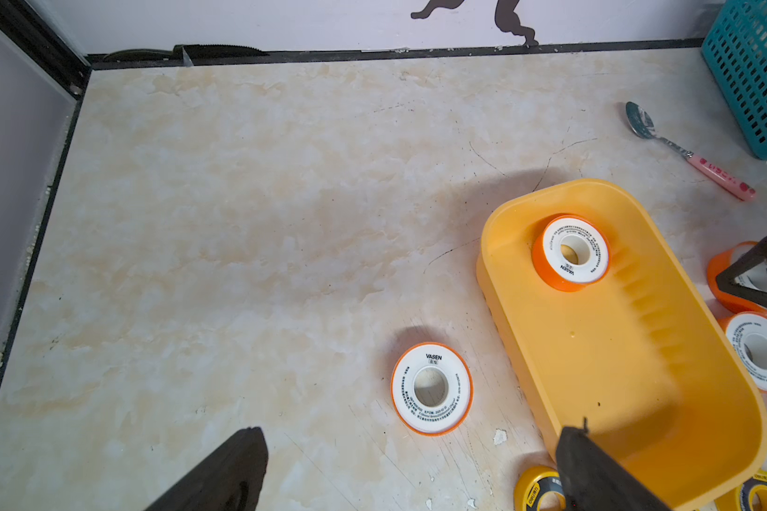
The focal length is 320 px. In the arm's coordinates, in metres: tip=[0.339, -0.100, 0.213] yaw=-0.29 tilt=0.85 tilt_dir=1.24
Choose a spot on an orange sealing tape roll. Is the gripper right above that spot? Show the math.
Orange sealing tape roll: pixel (763, 344)
Spot straight below the gripper: (394, 421)
Error right in the image ≈ 0.351 m
Error up in the image ≈ 0.061 m
Image right, in the arm's axes = (cos(yaw), sin(yaw)) = (cos(-0.29), sin(-0.29)) = (0.958, -0.286)
Image up, in the arm's axes = (-sin(yaw), cos(yaw)) = (0.286, 0.958)
Move = error right × image right + error up × image up = 0.351 × (0.958, -0.286) + 0.061 × (0.286, 0.958) = (0.354, -0.042) m
Target = tip + move = (0.339, -0.100) + (0.354, -0.042) = (0.693, -0.142) m
Length of the move = √(0.354² + (-0.042)²) = 0.356 m
Lined up (within 0.02 m)? 0.356 ≥ 0.02, so no
